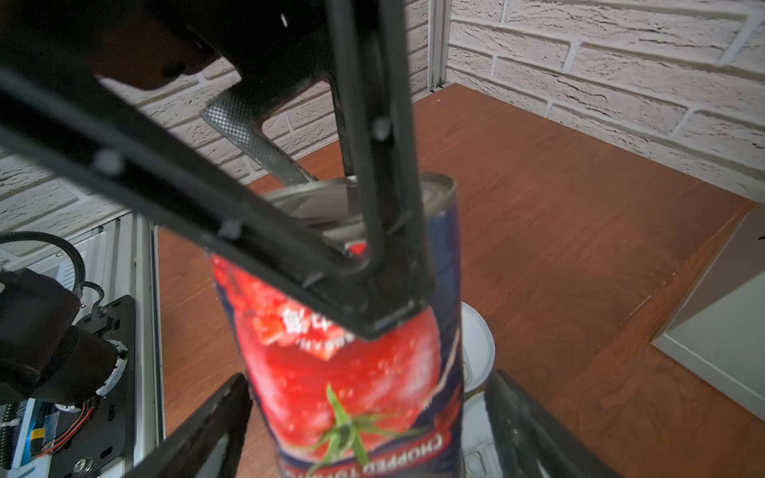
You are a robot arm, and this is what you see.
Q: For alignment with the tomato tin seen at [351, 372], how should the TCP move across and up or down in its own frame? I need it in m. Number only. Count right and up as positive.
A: [-0.002, 0.036]
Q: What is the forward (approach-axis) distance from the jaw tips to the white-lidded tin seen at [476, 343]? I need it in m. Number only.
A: 0.096
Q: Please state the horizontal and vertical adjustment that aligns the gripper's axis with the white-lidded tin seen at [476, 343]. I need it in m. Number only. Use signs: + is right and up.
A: [0.092, -0.087]
